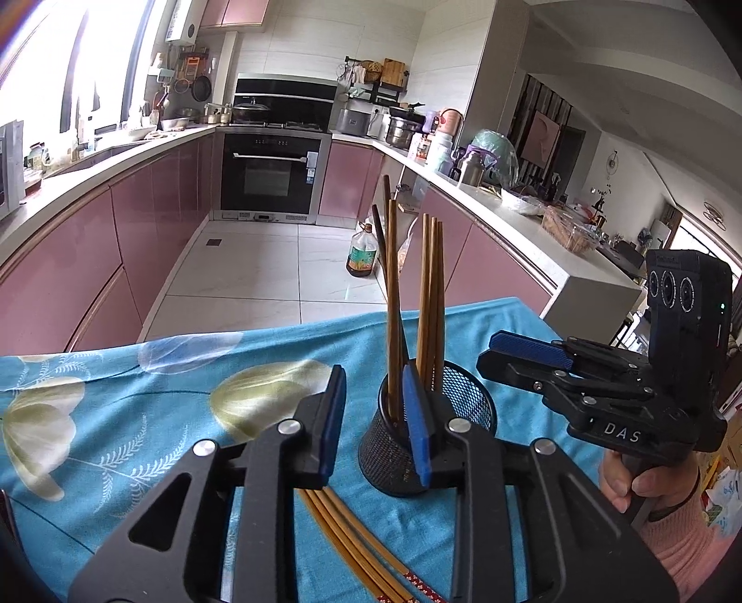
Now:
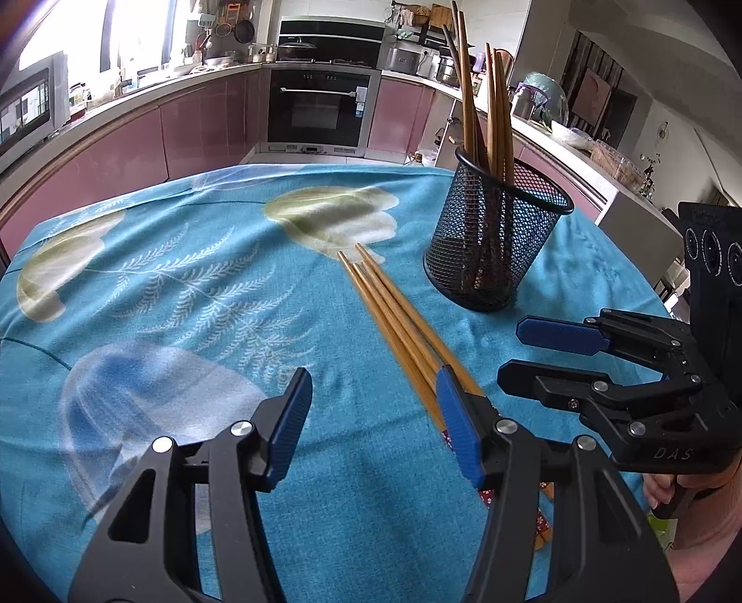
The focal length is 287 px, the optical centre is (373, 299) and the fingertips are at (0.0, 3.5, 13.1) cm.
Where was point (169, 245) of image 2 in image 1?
[135, 443]
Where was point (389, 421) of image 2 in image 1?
[338, 594]
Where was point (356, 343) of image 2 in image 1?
[307, 544]
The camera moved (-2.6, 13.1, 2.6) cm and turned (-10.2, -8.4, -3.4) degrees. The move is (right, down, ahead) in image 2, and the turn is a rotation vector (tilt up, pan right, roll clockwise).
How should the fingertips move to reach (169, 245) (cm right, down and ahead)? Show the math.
In image 1: (135, 443)
Lens distortion: too large to triangulate
Depth by eye ≈ 19.1 cm
Right of the camera ≈ -17.1 cm
Down from the camera ≈ -4.6 cm
From the fingertips = (right, down, depth) − fingertips = (-17.1, -4.6, 19.1) − (0.0, 3.5, 13.1) = (-17.1, -8.1, 6.0) cm
Between the fingers? no
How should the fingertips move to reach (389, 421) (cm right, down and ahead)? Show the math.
In image 1: (338, 594)
Lens distortion: too large to triangulate
Depth by eye ≈ 13.9 cm
Right of the camera ≈ 0.8 cm
Down from the camera ≈ 6.3 cm
From the fingertips = (right, down, depth) − fingertips = (0.8, 6.3, 13.9) − (0.0, 3.5, 13.1) = (0.8, 2.8, 0.8) cm
Between the fingers? no
